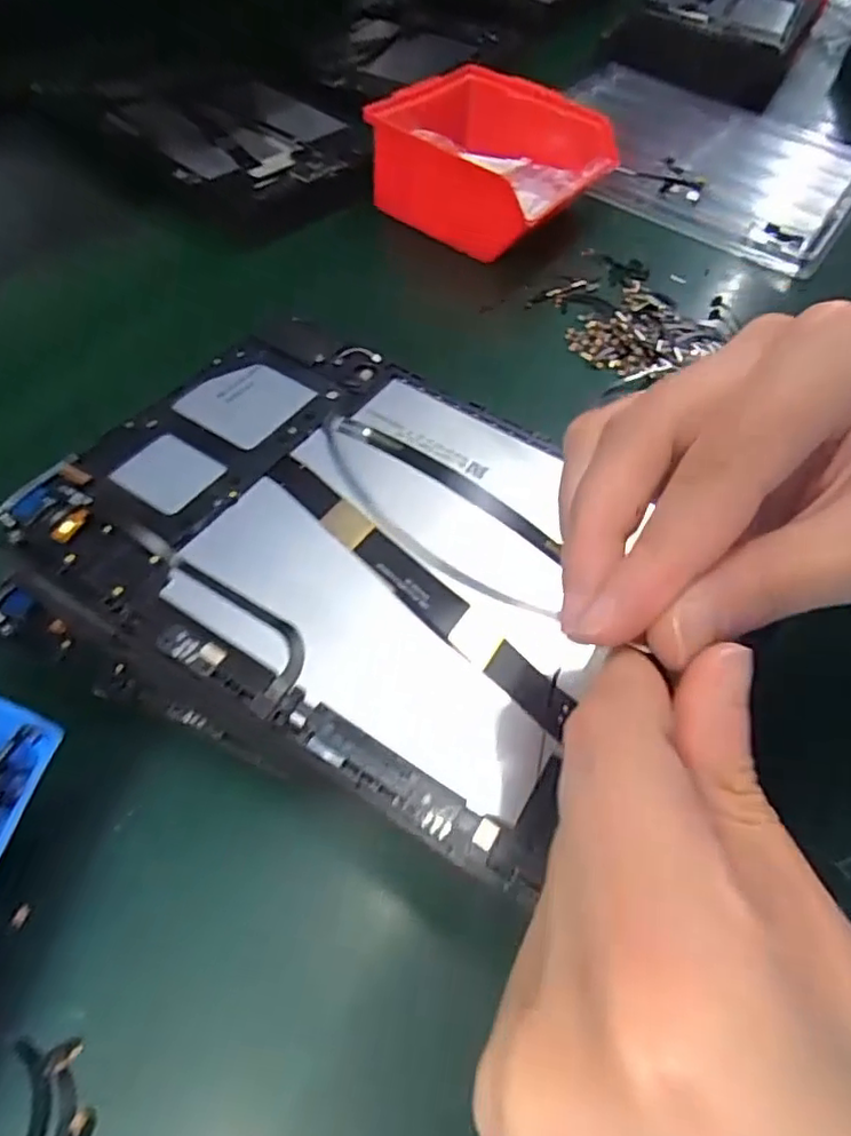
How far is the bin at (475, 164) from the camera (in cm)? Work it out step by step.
Opposite edges: (373, 164), (618, 164)
Actual size ≈ 16.9 cm
Size in pixels = 618 - 373 = 245 px
Focal length ≈ 700 px
Depth = focal length × actual size / size in pixels = 700 × 16.9 / 245 = 48.3 cm
